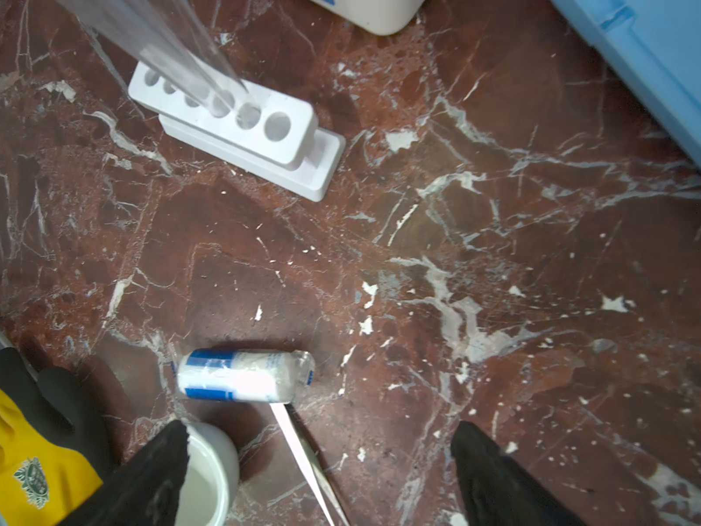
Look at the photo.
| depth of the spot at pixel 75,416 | 22 centimeters. |
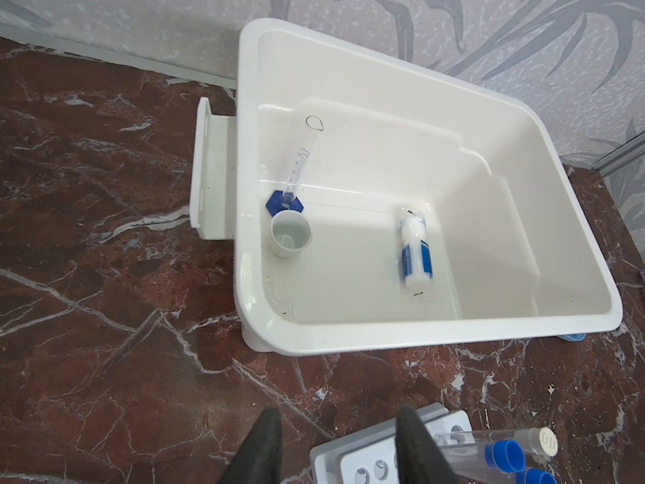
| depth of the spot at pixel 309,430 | 31 centimeters. |
